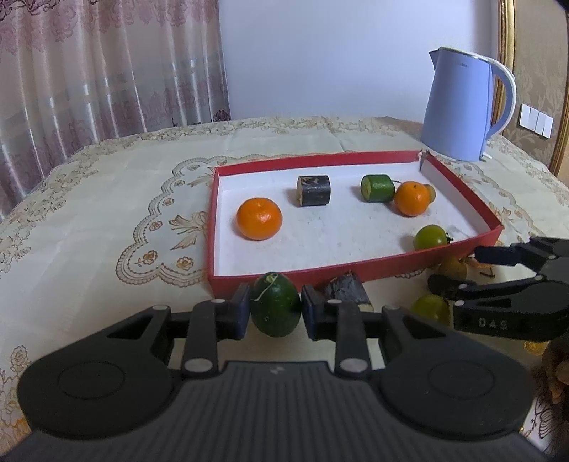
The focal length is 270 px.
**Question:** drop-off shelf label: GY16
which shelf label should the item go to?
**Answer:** it should go to the shelf labelled GY16.

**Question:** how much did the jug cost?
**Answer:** i can't tell the price of the jug from a photo.

**Question:** quick q: the orange at [259, 218] under 10 cm from the cam?
**Answer:** no

**Question:** Give me the depth of the red tray at [320, 275]. Round it.
**Answer:** 20 cm

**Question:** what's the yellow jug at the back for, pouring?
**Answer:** the jug at the back is actually blue, and it does look like something you'd pour from.

**Question:** So how far away from us is the green cylinder at [377, 188] in this picture? Round it.
**Answer:** 29 cm

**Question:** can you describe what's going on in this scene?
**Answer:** a black gripper is holding a round dark green thing in front of a red-edged tray with a white inside. the tray has a few orange and green items in it and sits on a pale patterned cloth. there's a blue jug behind it, and another black robotic hand at the right side.

**Question:** Which of the two, the yellowish fruit at [453, 266] or the dark green fruit at [275, 305], is further from the camera?
**Answer:** the yellowish fruit

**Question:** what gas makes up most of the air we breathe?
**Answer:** it's nitrogen, which is about 78 percent of the air.

